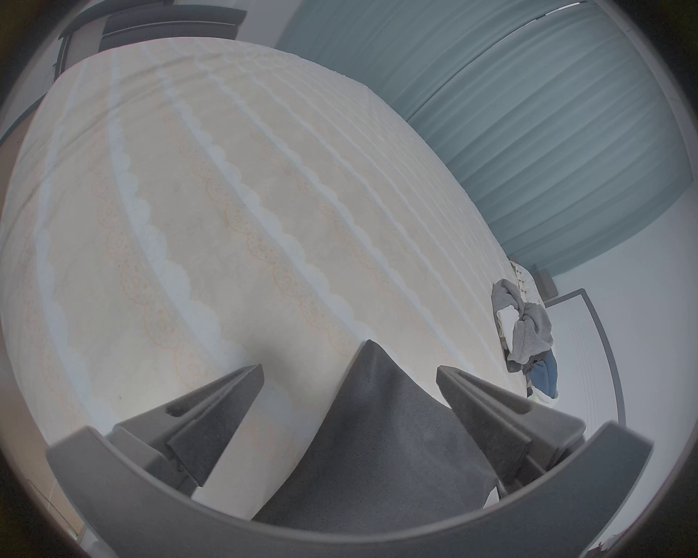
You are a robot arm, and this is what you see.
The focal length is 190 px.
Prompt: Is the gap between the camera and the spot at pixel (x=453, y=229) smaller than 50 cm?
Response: Yes

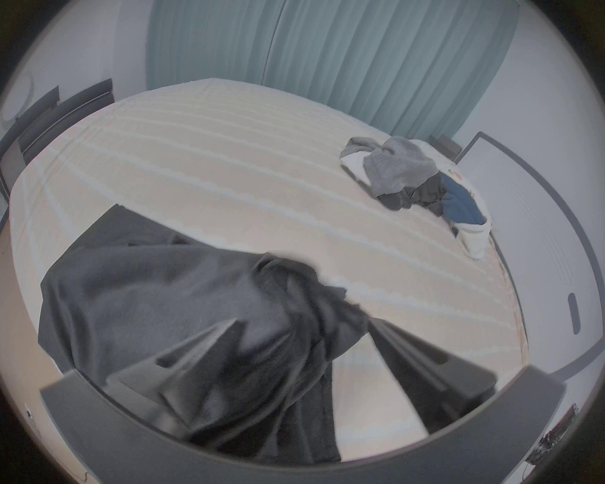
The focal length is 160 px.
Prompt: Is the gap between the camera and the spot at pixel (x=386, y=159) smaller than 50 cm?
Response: Yes

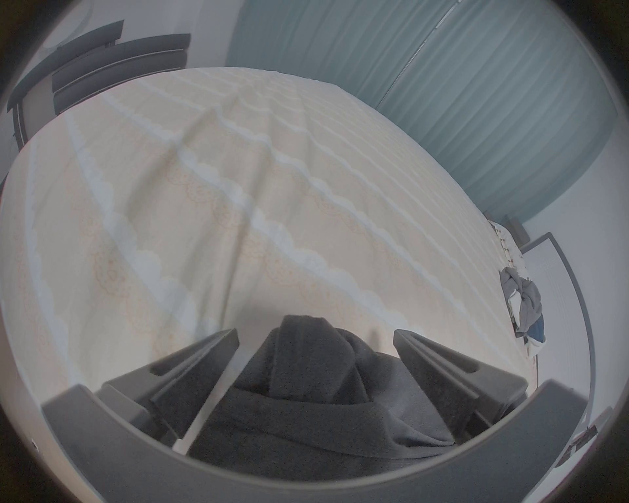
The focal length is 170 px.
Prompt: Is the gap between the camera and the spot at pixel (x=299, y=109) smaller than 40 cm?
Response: Yes

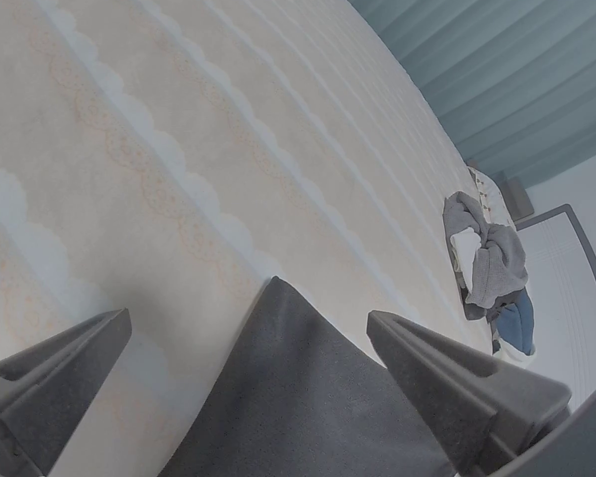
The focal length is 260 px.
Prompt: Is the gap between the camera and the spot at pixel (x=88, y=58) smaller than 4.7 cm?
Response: No

